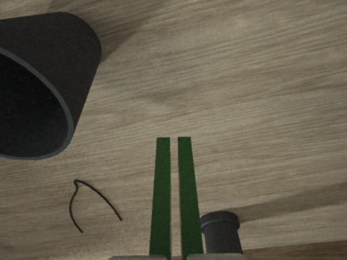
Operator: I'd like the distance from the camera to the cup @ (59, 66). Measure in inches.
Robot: 4.3 in
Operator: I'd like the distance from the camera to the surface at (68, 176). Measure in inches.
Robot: 13.1 in
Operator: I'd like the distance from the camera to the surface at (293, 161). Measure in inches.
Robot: 12.4 in
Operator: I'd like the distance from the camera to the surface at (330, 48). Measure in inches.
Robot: 7.8 in
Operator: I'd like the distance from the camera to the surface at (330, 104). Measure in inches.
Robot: 9.5 in
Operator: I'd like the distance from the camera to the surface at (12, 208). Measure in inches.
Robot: 15.7 in
